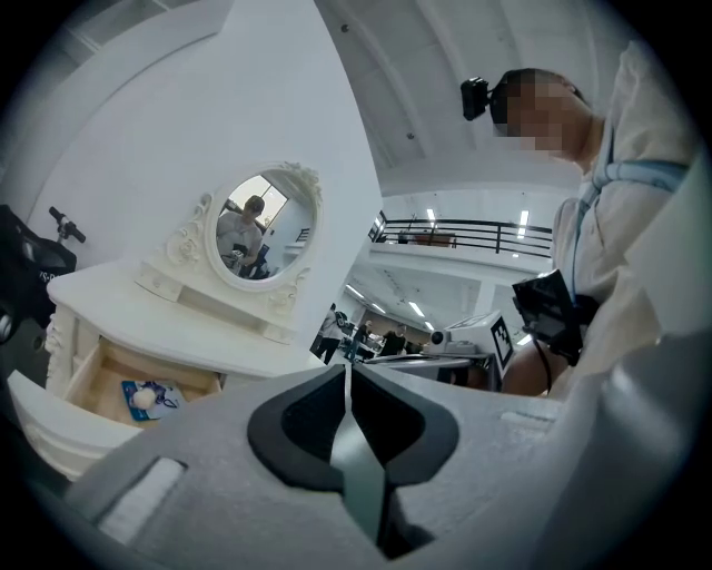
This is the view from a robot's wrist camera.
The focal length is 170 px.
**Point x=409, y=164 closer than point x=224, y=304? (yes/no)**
No

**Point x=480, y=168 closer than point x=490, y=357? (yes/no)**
No

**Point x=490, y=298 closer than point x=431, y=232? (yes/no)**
Yes

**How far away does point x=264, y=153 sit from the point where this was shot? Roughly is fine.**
61 centimetres

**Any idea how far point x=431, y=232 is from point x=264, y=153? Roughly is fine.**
339 centimetres

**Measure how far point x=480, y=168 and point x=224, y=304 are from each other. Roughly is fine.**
472 centimetres

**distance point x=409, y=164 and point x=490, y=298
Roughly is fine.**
381 centimetres

